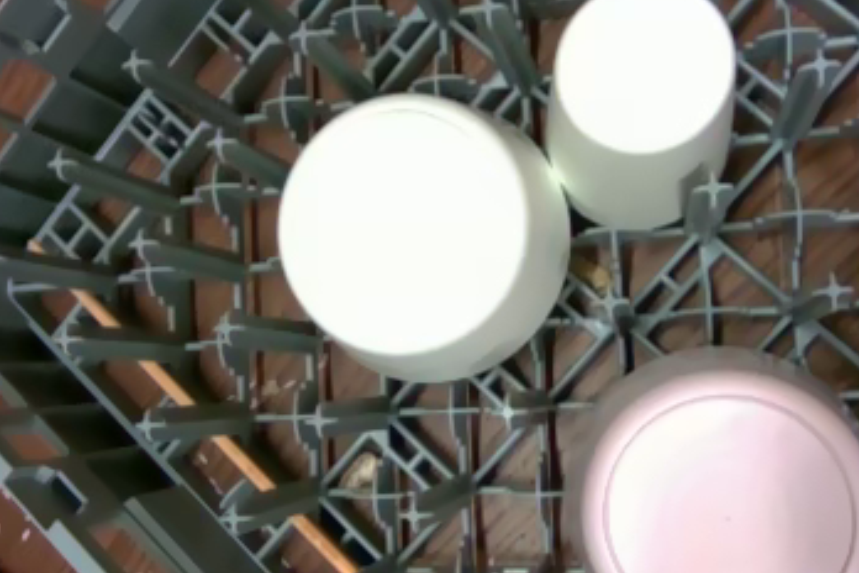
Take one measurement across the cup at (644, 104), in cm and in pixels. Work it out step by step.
Physical span ~ 5.8 cm
Edges: (552, 97), (732, 111)
Span in the image = sqrt((732 - 552)**2 + (111 - 97)**2) = 181 px
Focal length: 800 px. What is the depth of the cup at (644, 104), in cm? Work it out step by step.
Distance from the camera = focal length * physical span / span in the image = 800 * 5.8 / 181 = 25.6 cm
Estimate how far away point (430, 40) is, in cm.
37.7
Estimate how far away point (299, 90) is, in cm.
39.4
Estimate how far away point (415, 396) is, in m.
0.38
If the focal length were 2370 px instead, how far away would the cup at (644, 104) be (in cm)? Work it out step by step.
Distance from the camera = focal length * physical span / span in the image = 2370 * 5.8 / 181 = 75.9 cm
